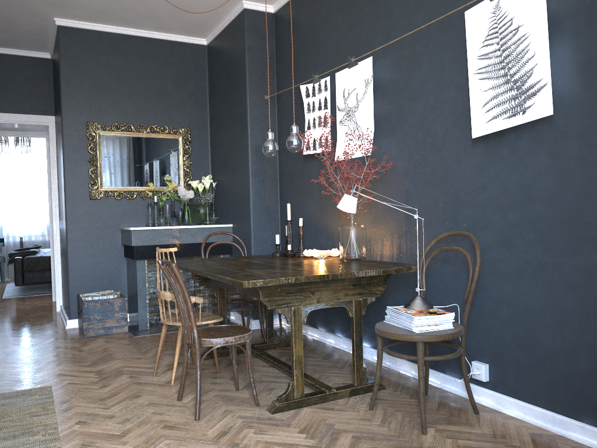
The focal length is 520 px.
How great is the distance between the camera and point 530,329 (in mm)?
2508

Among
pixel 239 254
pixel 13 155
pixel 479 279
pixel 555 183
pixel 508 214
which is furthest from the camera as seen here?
pixel 13 155

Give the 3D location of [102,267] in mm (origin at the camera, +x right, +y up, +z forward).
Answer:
(-1982, -355, 5223)

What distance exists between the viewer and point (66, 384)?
329 cm

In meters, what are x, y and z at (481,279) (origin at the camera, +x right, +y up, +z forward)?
(0.98, -0.25, 2.76)

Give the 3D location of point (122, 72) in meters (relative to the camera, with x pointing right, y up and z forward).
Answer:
(-1.80, 1.63, 5.29)

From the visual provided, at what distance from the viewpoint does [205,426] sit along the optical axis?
8.36 ft

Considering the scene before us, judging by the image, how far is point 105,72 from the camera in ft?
17.1

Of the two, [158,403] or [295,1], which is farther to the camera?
[295,1]

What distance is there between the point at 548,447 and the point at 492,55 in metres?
1.82

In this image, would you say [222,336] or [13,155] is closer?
[222,336]

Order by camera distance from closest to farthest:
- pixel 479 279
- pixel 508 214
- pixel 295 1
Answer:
pixel 508 214
pixel 479 279
pixel 295 1

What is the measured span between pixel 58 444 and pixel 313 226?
2.54 m

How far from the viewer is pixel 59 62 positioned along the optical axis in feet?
16.5

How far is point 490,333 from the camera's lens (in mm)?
2725

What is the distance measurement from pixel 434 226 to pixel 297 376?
118 centimetres

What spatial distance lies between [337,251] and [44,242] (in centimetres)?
825

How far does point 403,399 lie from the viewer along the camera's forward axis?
2.85 m

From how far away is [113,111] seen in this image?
17.3ft

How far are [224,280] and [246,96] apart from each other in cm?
259

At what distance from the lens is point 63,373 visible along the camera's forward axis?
3528mm

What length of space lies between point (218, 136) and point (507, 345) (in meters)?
3.78
